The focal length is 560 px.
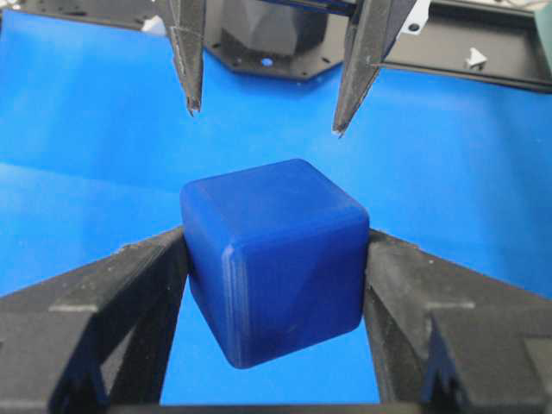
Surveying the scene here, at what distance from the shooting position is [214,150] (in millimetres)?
567

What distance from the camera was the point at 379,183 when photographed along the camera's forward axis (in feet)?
1.860

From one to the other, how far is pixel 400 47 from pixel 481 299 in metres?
0.649

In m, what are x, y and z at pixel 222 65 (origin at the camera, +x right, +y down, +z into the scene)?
(-0.056, -0.169, 0.637)

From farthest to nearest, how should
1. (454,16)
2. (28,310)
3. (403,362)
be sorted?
(454,16) → (403,362) → (28,310)

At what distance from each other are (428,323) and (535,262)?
1.625 feet

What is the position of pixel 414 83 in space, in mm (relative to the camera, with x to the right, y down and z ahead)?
(166, -153, 655)

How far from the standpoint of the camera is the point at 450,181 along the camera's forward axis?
1.899ft

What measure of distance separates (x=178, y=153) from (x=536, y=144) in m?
0.392

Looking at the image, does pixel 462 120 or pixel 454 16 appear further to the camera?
pixel 454 16

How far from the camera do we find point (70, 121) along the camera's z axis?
1.846 ft

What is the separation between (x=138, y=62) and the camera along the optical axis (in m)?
0.623

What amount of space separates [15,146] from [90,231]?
12.5cm

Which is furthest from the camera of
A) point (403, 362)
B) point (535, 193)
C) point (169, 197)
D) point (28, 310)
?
point (535, 193)

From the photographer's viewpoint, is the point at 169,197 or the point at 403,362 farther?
the point at 169,197

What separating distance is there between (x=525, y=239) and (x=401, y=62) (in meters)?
0.256

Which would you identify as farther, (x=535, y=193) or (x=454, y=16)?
(x=454, y=16)

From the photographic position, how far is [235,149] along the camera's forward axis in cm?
57.1

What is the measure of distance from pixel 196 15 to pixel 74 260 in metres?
0.301

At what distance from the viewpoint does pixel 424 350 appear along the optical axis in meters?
0.099

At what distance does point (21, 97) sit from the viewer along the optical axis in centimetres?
57.1

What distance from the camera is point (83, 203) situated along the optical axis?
1.664 ft

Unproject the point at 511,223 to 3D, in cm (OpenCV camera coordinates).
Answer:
(23.8, 1.0, 55.8)
